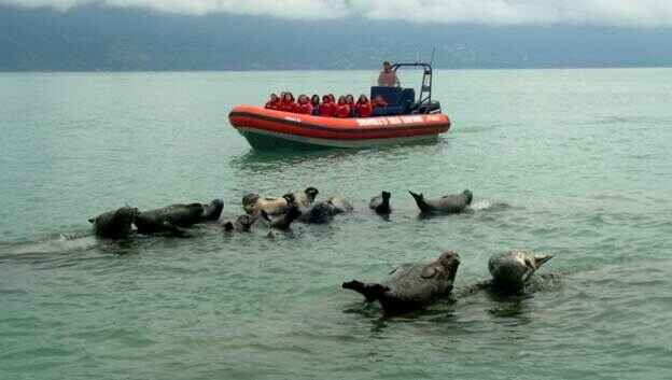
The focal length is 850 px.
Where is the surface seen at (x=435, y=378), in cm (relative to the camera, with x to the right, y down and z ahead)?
(110, 208, 938)

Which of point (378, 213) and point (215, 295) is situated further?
point (378, 213)

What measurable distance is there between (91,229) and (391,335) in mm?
8911

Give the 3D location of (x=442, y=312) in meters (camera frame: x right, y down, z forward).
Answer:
(1.40, 1.62, 11.21)

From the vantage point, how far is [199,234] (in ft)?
53.1

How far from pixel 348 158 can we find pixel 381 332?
67.2 feet

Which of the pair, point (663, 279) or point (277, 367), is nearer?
point (277, 367)

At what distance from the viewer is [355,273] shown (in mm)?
13844

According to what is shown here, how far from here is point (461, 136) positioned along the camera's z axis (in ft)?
144

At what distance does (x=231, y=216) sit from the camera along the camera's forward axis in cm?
1814

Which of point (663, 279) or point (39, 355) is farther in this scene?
point (663, 279)

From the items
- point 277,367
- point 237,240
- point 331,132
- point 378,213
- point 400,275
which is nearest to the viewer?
point 277,367

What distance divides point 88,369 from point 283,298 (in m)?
3.41

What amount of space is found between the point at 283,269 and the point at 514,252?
3795 mm

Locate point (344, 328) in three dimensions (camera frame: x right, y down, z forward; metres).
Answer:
(0.10, 1.76, 10.72)

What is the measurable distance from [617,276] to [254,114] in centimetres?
2065

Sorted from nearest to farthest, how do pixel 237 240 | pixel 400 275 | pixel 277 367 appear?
pixel 277 367 < pixel 400 275 < pixel 237 240

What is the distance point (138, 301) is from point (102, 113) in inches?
2443

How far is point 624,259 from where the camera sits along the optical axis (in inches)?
569

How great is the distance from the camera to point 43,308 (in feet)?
39.0

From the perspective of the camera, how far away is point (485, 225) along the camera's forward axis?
17516 millimetres

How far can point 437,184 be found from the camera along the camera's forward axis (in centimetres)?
2595

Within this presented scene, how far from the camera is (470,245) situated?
614 inches
